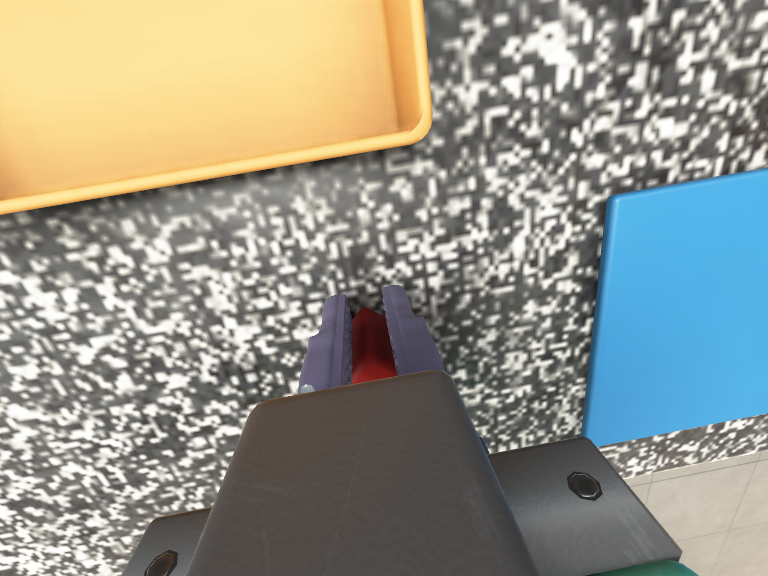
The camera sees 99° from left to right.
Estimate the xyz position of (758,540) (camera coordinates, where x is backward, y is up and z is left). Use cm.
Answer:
(-204.9, -159.3, -236.2)

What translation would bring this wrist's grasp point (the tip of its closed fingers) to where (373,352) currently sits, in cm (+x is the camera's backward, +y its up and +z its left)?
(2.8, -1.9, -0.5)

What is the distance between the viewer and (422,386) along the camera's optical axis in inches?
1.83

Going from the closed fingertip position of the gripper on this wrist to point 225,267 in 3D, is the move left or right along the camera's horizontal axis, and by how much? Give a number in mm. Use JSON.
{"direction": "left", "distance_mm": 72}

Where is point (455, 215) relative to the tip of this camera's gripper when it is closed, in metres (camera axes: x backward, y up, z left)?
(0.000, 0.046, -0.046)

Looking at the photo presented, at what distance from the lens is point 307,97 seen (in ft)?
0.454

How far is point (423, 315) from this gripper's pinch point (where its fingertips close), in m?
0.039

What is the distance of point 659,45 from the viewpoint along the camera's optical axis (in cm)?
14.7

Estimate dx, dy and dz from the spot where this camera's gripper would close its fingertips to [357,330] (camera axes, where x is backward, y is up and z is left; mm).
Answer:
(6, -13, 4)

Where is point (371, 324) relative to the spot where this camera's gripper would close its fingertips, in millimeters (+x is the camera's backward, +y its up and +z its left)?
(5, -10, -3)

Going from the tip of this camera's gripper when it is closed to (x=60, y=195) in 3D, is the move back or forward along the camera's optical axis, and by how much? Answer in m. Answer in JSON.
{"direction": "back", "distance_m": 0.070}

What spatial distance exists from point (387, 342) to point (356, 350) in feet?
0.054

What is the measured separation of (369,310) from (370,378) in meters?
0.045

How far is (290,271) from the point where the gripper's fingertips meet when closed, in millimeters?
44

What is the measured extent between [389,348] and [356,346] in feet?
0.051

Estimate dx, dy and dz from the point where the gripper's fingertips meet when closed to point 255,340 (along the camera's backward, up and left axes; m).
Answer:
(-0.016, -0.021, 0.064)

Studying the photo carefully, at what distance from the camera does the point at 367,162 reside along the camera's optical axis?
0.506 ft

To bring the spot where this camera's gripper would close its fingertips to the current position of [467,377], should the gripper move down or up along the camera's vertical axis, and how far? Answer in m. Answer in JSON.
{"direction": "down", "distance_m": 0.049}

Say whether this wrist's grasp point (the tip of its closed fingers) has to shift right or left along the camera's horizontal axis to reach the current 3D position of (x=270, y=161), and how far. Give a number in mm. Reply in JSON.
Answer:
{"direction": "left", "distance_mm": 26}

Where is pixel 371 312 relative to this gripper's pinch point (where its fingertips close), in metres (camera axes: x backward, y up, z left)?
(-0.008, -0.005, -0.002)
